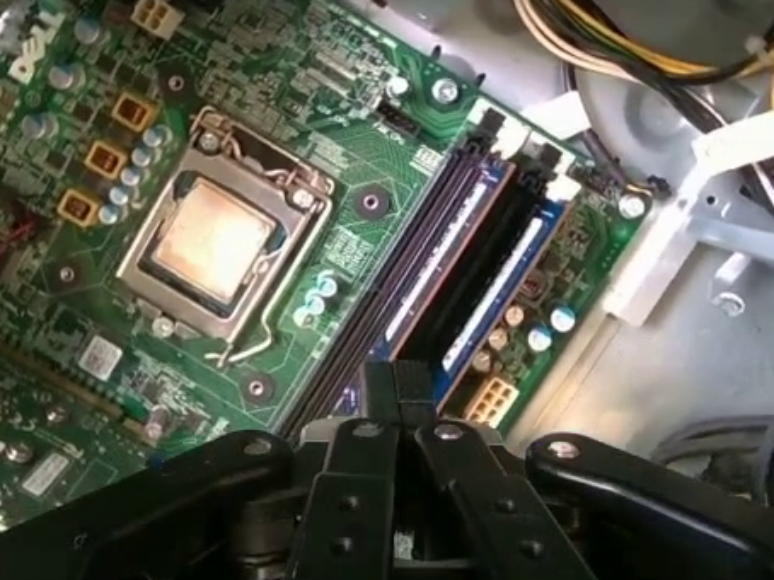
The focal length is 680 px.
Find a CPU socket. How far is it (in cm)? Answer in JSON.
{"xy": [242, 208], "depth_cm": 22.0}
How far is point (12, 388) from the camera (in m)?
0.209
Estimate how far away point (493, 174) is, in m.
0.206
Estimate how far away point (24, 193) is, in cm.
22.6
